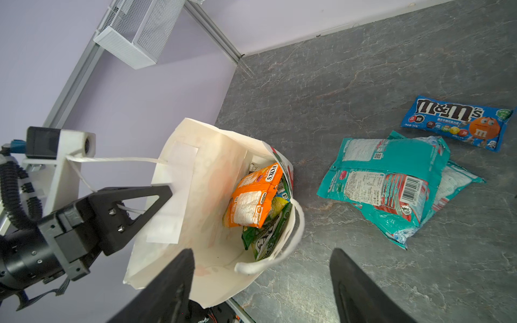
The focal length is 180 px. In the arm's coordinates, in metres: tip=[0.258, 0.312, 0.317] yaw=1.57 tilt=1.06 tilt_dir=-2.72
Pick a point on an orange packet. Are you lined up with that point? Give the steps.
Orange packet: pixel (252, 201)
Spot straight below the gripper: (363, 251)
Gap right in the picture ~ -0.120 m
Gap up in the picture ~ 0.069 m
Picture right, in the arm's axes = (cos(yaw), sin(yaw)) = (cos(1.57), sin(1.57)) = (0.001, 1.000)
Picture up, in the arm's axes = (-sin(yaw), cos(yaw)) = (-1.000, 0.001)
Move = gap right * picture right + gap up * picture up = -0.120 * (0.001, 1.000) + 0.069 * (-1.000, 0.001) = (-0.069, -0.120) m
Goal = tip + move = (0.258, 0.312) + (-0.069, -0.120) = (0.189, 0.192) m
Distance to move = sqrt((-0.069)**2 + (-0.120)**2) = 0.138 m
Lined up (within 0.02 m)? 0.138 >= 0.02, so no
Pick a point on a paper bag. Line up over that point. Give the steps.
Paper bag: pixel (201, 196)
Spot straight below the gripper: (363, 251)
Gap right in the picture ~ -0.185 m
Gap up in the picture ~ 0.077 m
Picture right, in the arm's axes = (cos(yaw), sin(yaw)) = (cos(1.57), sin(1.57)) = (0.001, 1.000)
Picture up, in the arm's axes = (-sin(yaw), cos(yaw)) = (-1.000, 0.001)
Move = gap right * picture right + gap up * picture up = -0.185 * (0.001, 1.000) + 0.077 * (-1.000, 0.001) = (-0.077, -0.185) m
Goal = tip + move = (0.258, 0.312) + (-0.077, -0.185) = (0.181, 0.127) m
Distance to move = sqrt((-0.077)**2 + (-0.185)**2) = 0.200 m
Already lined up (within 0.02 m)? 0.200 >= 0.02, so no
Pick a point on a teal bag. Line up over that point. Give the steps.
Teal bag: pixel (392, 182)
Spot straight below the gripper: (363, 251)
Gap right in the picture ~ 0.069 m
Gap up in the picture ~ 0.085 m
Picture right, in the arm's axes = (cos(yaw), sin(yaw)) = (cos(1.57), sin(1.57)) = (0.001, 1.000)
Picture up, in the arm's axes = (-sin(yaw), cos(yaw)) = (-1.000, 0.001)
Move = gap right * picture right + gap up * picture up = 0.069 * (0.001, 1.000) + 0.085 * (-1.000, 0.001) = (-0.085, 0.069) m
Goal = tip + move = (0.258, 0.312) + (-0.085, 0.069) = (0.173, 0.381) m
Distance to move = sqrt((-0.085)**2 + 0.069**2) = 0.109 m
Already lined up (within 0.02 m)? 0.109 >= 0.02, so no
